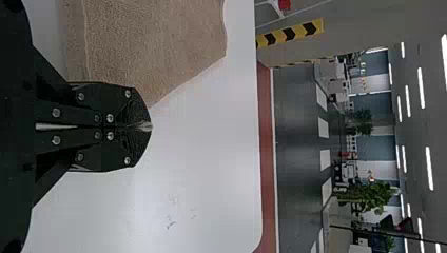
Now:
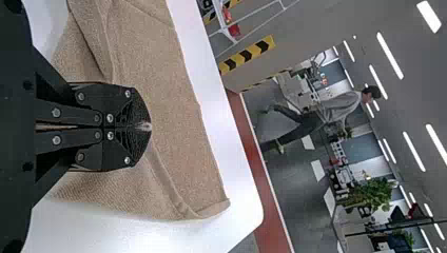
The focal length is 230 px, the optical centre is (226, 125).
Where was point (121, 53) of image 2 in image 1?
[165, 91]
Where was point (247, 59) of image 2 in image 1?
[288, 38]
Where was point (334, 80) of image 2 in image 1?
[374, 72]
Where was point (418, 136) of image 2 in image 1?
[440, 158]
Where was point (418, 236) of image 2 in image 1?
[399, 245]
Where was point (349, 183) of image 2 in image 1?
[351, 179]
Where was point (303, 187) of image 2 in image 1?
[305, 173]
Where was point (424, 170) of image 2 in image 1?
[432, 189]
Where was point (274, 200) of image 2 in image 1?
[274, 178]
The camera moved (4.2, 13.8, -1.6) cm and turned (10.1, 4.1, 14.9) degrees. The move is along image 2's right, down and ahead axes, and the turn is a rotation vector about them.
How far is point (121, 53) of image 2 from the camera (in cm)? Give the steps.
Same point in image 1: (165, 91)
Lens distortion: small
Corrected for the turn = (165, 91) rotated by (-10.1, -4.1, -14.9) degrees = (146, 150)
Shift in y = 150 - 53 = 97 px
Pixels from centre = 150 - 125 = 25 px
Depth = (focal length * move down - pixels from centre * move ahead) / shift = (230 * 13.8 - 25 * (-1.6)) / 97 = (3174 - (-40)) / 97 = 3214 / 97 = 33.1 cm
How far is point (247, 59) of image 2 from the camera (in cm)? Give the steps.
Same point in image 1: (288, 38)
Lens distortion: small
Corrected for the turn = (288, 38) rotated by (-10.1, -4.1, -14.9) degrees = (250, 72)
Shift in y = 72 - 59 = 13 px
Pixels from centre = 72 - 125 = -53 px
Depth = (focal length * move down - pixels from centre * move ahead) / shift = (230 * 13.8 - (-53) * (-1.6)) / 13 = (3174 - 84.8) / 13 = 3089.2 / 13 = 237.6 cm
